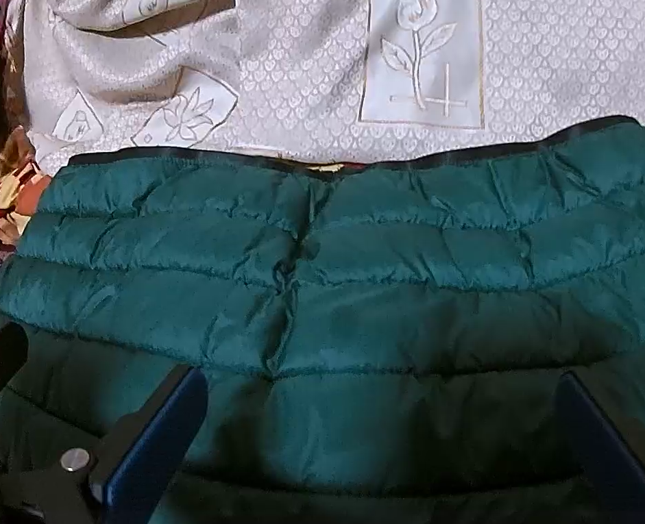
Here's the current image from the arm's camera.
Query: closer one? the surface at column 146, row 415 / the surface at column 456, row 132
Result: surface at column 146, row 415
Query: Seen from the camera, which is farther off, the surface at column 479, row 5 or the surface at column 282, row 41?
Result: surface at column 282, row 41
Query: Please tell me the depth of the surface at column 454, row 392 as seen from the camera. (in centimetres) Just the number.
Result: 12.9
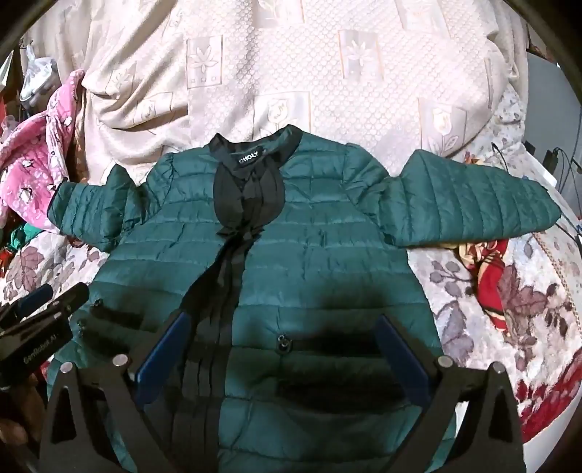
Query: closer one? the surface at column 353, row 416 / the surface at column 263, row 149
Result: surface at column 353, row 416
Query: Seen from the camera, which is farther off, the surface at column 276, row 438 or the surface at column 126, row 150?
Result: surface at column 126, row 150
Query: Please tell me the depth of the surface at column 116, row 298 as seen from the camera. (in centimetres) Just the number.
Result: 22.6
